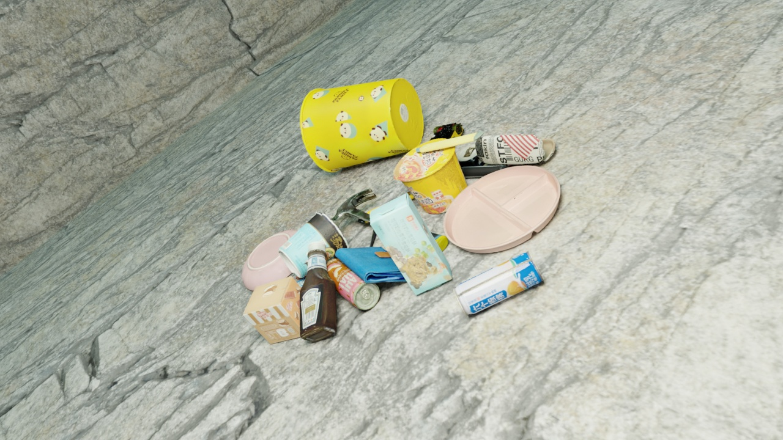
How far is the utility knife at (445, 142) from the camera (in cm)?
113.3
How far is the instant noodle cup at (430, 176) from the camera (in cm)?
117.9
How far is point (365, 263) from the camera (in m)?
1.059
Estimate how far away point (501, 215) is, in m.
1.043
